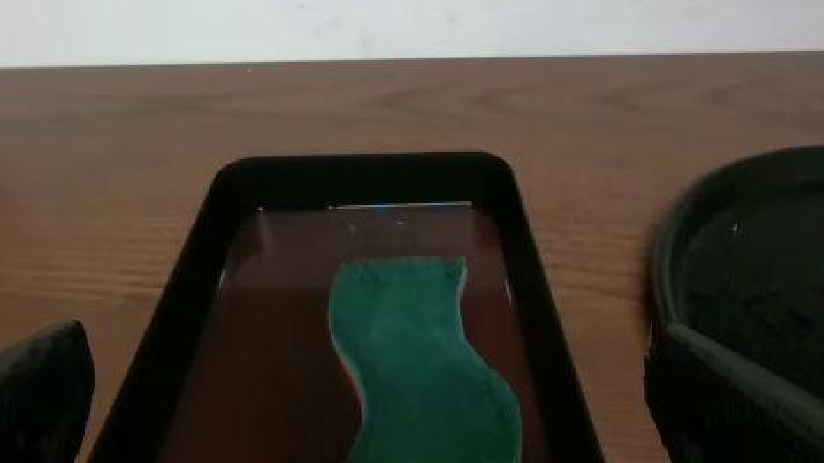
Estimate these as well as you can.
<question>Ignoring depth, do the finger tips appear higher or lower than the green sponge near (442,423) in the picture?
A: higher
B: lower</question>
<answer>A</answer>
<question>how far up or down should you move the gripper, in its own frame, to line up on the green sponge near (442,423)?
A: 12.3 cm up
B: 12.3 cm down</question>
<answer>B</answer>
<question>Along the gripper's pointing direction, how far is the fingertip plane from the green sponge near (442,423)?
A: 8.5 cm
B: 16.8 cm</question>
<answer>A</answer>
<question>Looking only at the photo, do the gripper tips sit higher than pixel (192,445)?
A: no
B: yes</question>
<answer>B</answer>
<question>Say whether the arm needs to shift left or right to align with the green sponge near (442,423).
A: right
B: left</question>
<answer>A</answer>
